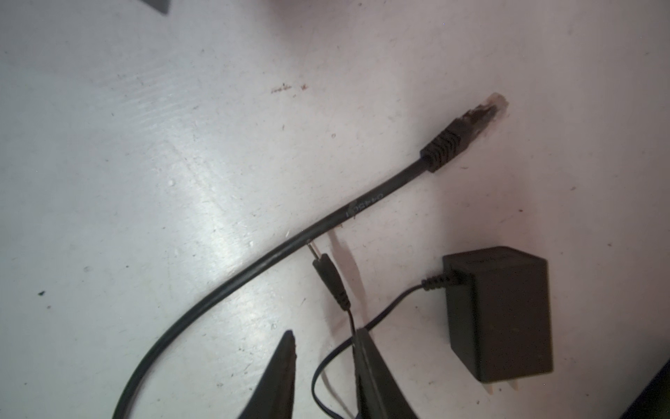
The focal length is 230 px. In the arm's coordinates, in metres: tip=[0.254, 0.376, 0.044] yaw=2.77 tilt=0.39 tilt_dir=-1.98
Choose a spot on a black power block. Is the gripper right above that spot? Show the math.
Black power block: at (499, 288)
Going straight down, the gripper lands at: (319, 303)
Gap right in the picture ≈ 0.077 m
Gap up in the picture ≈ 0.017 m
Picture right, in the arm's axes = (cos(yaw), sin(yaw)) = (cos(2.77), sin(2.77)) = (-0.932, 0.363)
Picture up, in the arm's axes = (-sin(yaw), cos(yaw)) = (-0.363, -0.932)
Move = gap right × picture right + gap up × picture up = 0.077 × (-0.932, 0.363) + 0.017 × (-0.363, -0.932) = (-0.078, 0.012) m
New position = tip + move = (0.254, 0.376) + (-0.078, 0.012) = (0.176, 0.388) m
Length of the move = √((-0.078)² + 0.012²) = 0.079 m
Lined up (within 0.02 m)? 0.079 ≥ 0.02, so no
